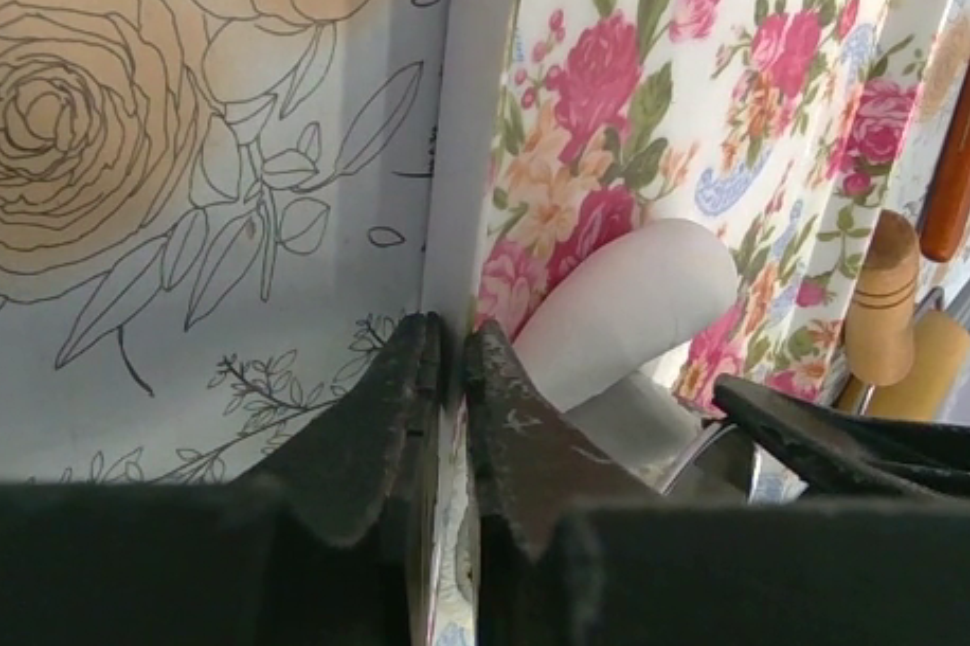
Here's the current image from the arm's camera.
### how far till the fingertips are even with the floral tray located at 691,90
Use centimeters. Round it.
7 cm

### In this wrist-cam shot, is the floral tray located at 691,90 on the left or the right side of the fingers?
right

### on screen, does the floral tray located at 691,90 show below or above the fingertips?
above

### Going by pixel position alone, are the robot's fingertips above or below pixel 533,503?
above

